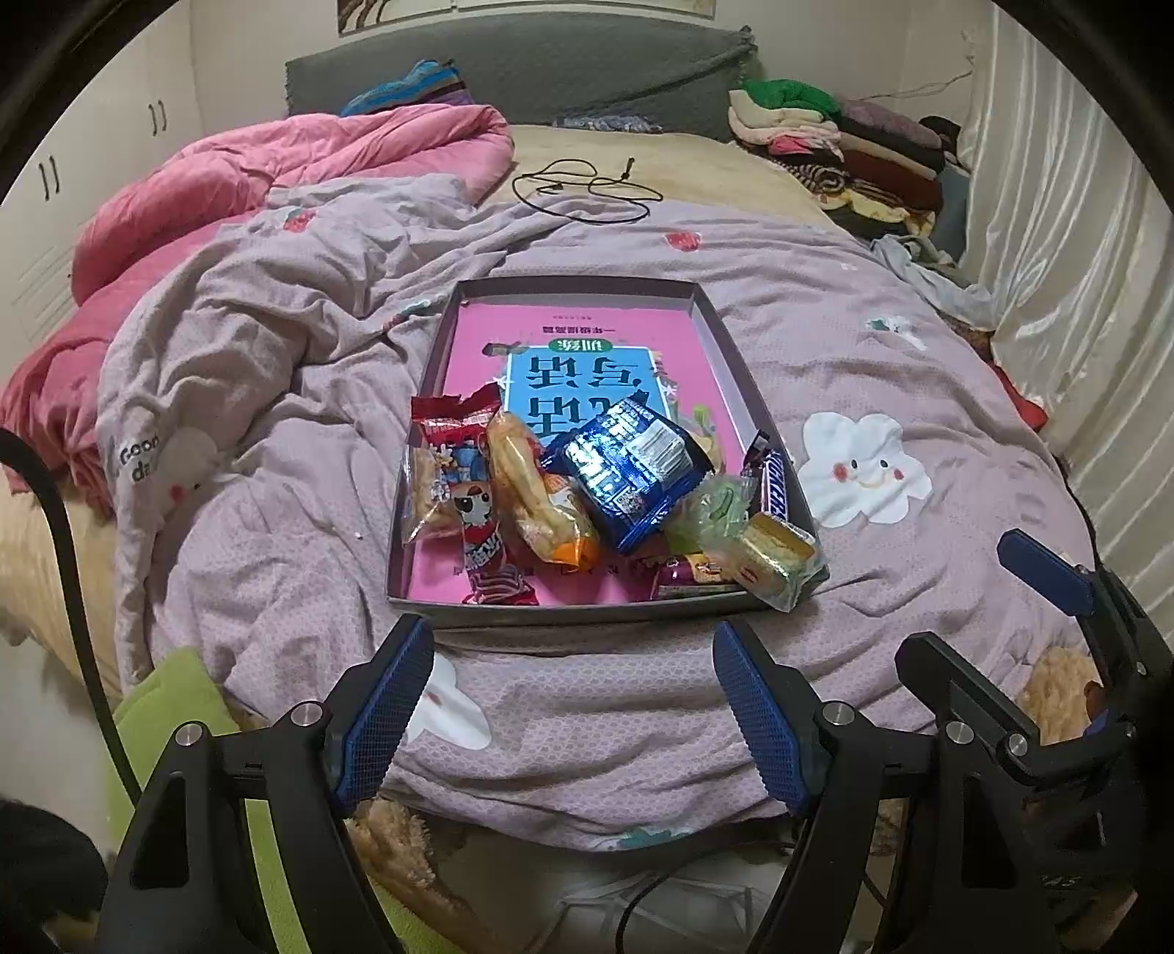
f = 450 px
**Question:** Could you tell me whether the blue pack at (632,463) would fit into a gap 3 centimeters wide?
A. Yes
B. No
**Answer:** B

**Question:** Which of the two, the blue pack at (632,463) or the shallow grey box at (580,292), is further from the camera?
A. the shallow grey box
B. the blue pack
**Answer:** A

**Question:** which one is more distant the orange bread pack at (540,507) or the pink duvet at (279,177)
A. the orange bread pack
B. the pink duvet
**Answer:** B

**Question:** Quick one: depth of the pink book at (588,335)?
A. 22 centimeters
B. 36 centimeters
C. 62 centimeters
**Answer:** B

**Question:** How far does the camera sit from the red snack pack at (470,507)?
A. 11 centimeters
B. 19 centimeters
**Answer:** B

